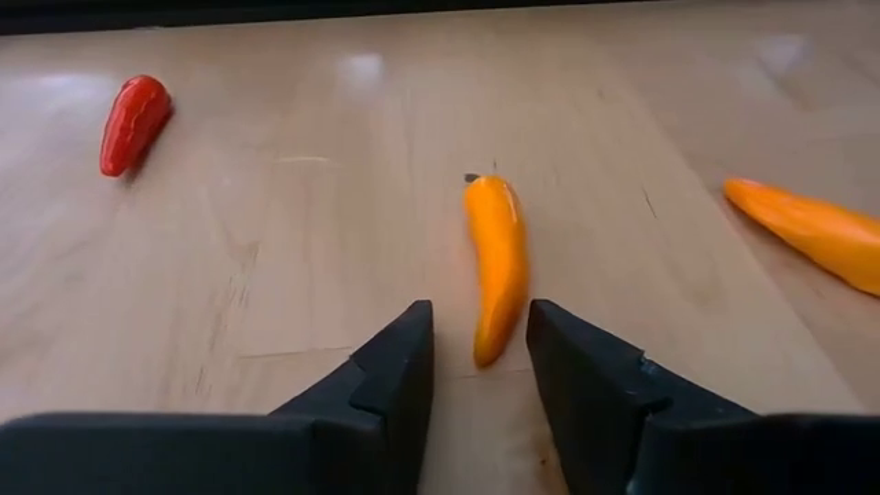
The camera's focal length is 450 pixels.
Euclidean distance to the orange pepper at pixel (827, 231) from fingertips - 9.8cm
